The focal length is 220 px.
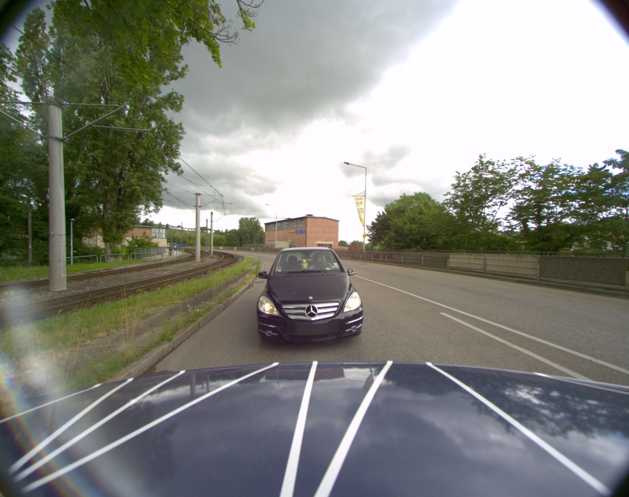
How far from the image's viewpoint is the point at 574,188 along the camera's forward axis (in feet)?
45.1

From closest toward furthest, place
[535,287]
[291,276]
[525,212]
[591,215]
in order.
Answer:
1. [291,276]
2. [535,287]
3. [591,215]
4. [525,212]

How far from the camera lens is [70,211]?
20.4m

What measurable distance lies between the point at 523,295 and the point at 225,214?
1464 inches

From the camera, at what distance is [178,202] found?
20.6m

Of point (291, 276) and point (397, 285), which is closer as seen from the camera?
point (291, 276)

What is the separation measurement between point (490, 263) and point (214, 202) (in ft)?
71.1

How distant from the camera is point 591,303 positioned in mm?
5909

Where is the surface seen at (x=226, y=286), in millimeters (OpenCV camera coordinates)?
(-3166, 1274, 7863)

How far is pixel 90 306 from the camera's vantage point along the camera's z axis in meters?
6.04

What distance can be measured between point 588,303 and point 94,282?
59.3ft

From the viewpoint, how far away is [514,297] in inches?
270

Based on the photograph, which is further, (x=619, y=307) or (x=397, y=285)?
(x=397, y=285)

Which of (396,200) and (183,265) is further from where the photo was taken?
(396,200)

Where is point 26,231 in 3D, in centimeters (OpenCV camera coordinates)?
(-2362, -161, 1804)

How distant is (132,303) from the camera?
5855 mm

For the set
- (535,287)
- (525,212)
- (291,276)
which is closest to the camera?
(291,276)

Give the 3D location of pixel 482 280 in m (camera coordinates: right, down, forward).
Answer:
(7.33, 1.32, 9.71)

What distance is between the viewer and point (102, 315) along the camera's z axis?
4727 millimetres

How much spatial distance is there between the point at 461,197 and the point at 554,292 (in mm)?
12568

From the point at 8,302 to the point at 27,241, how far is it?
61.8ft

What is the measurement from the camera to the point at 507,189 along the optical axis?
15.2 m

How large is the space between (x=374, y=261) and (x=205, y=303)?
16.5m
